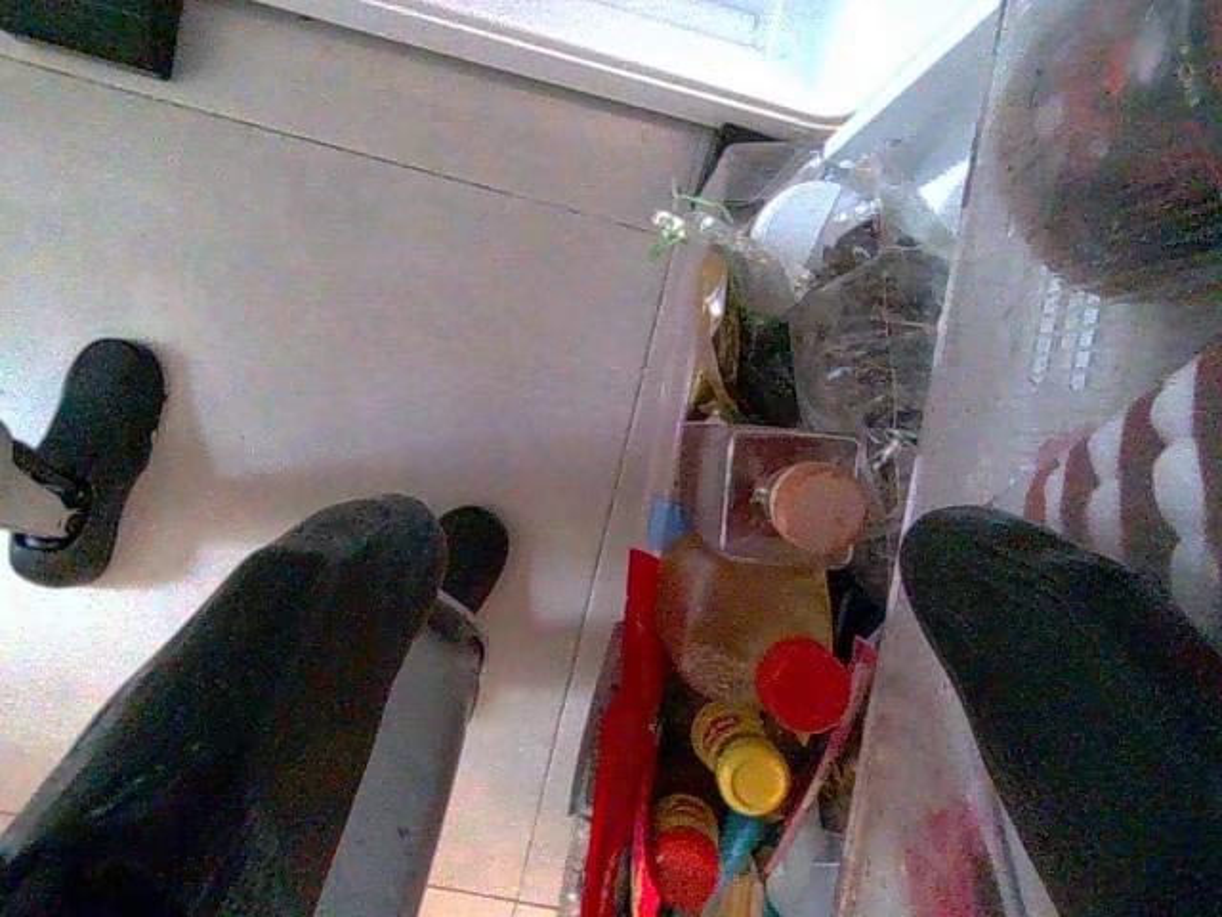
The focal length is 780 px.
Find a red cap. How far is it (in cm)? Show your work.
Location: (799, 677)
Edge pixels: (768, 650), (838, 721)
Apparent size = sqrt((838 - 768)^2 + (721 - 650)^2) = 100 px
Physical size ≈ 4.0 cm
Depth = focal length * physical size / apparent size = 780 * 4.0 / 100 = 31.2 cm
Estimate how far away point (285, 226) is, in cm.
61.4
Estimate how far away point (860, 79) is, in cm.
50.2
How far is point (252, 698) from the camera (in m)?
0.060
